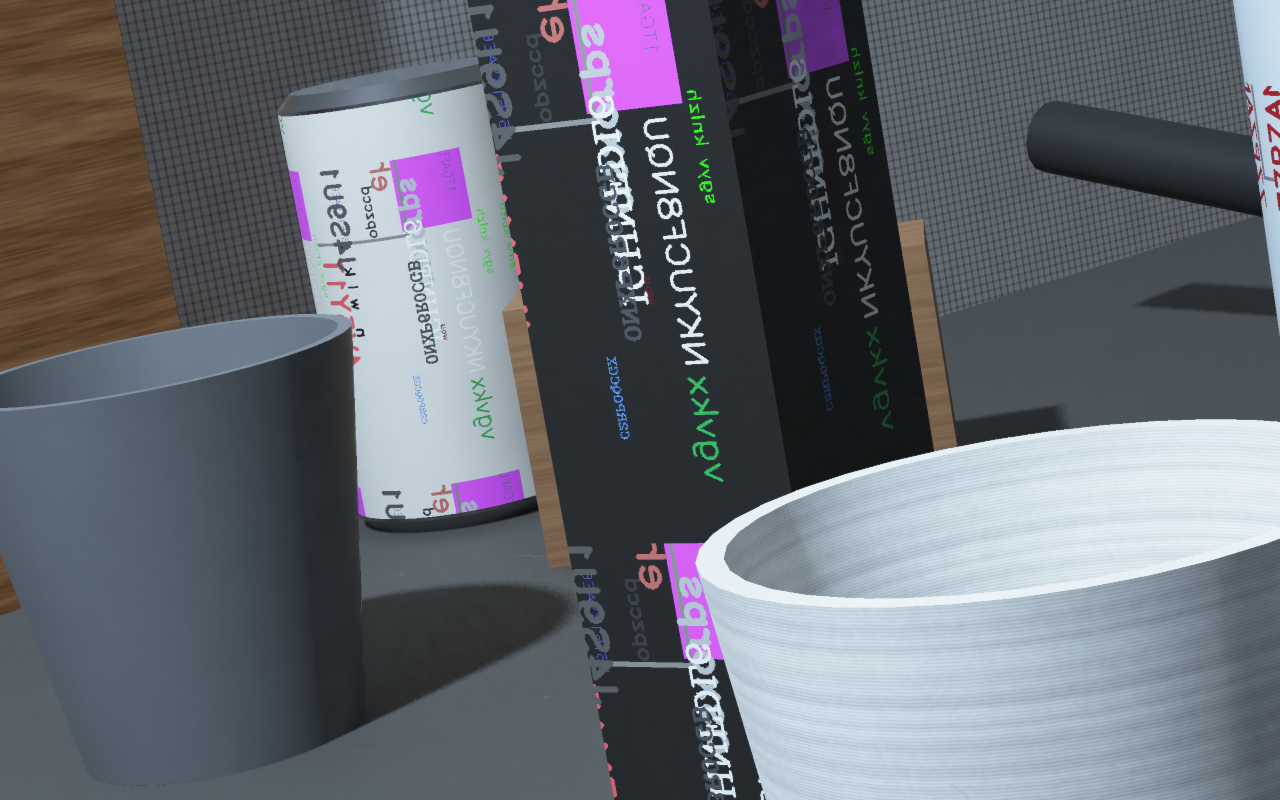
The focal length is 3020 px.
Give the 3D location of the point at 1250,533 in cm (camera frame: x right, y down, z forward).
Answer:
(6.8, 1.5, 33.7)

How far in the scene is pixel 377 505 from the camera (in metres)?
0.83

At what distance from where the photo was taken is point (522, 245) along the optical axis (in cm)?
45.2

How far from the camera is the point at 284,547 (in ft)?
2.02

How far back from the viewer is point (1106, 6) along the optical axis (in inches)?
146.95

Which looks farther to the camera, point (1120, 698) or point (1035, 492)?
point (1035, 492)

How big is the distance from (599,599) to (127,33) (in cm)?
274.3

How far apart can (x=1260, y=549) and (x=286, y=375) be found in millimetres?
350

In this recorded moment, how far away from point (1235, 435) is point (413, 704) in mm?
340

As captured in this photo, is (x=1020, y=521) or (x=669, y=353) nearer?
(x=1020, y=521)

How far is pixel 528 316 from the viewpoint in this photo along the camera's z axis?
0.46m

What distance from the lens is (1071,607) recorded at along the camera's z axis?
282mm

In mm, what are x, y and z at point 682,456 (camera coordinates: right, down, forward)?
(6, 8, 445)

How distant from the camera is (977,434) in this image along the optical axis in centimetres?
82.4

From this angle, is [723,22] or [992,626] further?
[723,22]

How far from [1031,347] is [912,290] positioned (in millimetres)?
210

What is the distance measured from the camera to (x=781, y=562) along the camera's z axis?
33.6 cm
